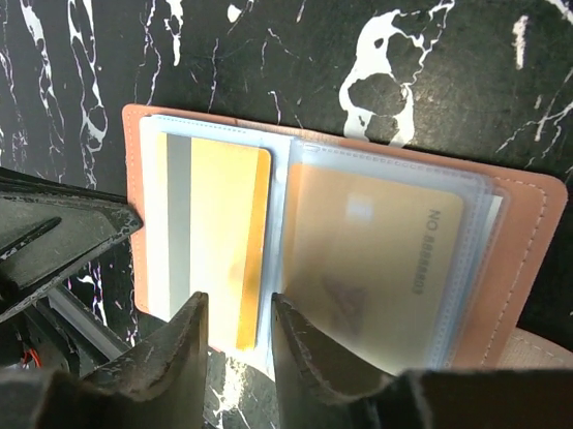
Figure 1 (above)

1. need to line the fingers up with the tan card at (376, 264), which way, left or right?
right
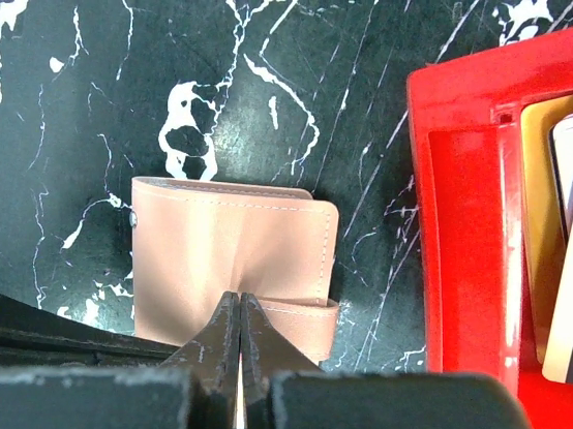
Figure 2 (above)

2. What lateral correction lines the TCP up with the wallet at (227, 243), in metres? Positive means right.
-0.005
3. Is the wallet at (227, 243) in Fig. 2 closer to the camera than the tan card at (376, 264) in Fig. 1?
no
